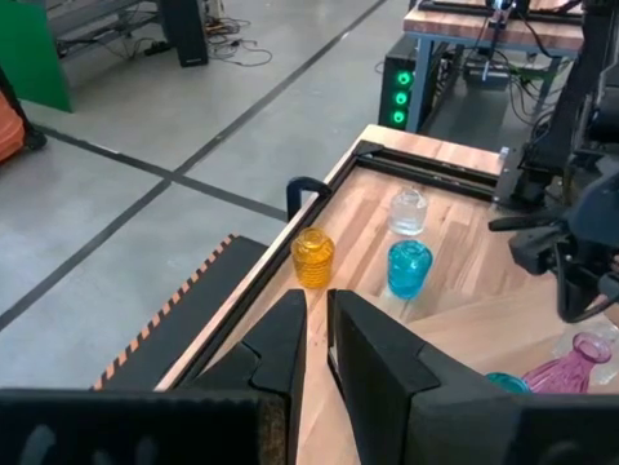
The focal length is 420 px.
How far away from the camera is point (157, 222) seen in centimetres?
213.5

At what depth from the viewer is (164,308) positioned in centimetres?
173.7

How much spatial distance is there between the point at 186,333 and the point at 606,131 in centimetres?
151.5

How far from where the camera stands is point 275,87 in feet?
10.548

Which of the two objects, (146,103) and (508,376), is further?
(146,103)

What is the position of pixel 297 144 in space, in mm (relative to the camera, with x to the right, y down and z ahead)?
(-80, -557, 2647)

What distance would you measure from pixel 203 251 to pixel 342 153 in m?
1.079

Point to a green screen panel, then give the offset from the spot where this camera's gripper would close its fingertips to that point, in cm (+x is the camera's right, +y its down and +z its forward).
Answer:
(19,45), offset (-207.9, -135.7, 275.6)

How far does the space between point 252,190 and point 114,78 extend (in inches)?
79.93

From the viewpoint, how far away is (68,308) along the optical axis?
174.5 cm

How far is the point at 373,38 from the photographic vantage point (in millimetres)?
3878

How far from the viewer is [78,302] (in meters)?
1.762

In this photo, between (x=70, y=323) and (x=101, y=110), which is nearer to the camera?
(x=70, y=323)

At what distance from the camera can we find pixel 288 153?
2.575 metres

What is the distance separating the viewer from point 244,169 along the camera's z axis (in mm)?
2459

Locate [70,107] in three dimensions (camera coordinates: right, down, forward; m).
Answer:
(-1.806, -0.940, 3.047)

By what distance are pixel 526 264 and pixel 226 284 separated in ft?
4.770

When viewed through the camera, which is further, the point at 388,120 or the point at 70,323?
the point at 388,120
